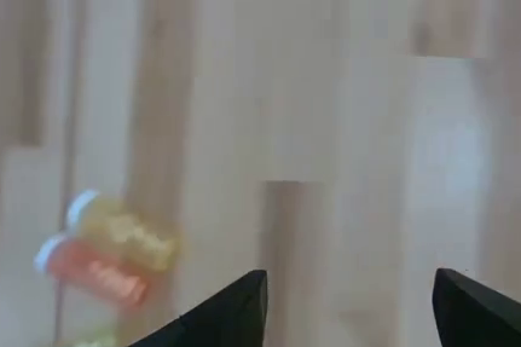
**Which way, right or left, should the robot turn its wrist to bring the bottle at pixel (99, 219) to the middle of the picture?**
Left.

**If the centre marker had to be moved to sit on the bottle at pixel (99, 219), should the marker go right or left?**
Left.

